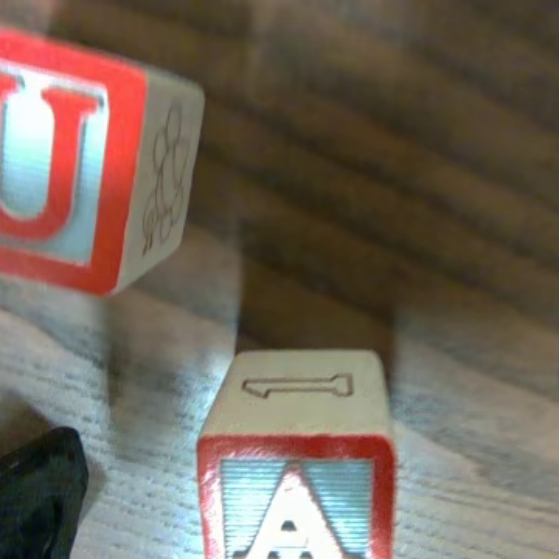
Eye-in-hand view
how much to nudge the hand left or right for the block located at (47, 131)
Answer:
For the block located at (47, 131): 3.3 centimeters to the left.
